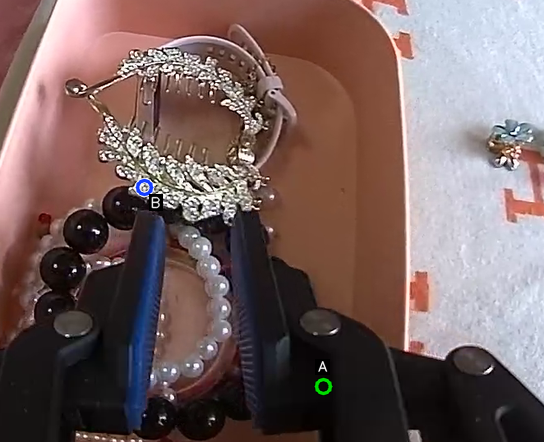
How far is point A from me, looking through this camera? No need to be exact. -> 3 in
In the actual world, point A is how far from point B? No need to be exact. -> 4 in
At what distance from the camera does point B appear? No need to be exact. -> 6 in
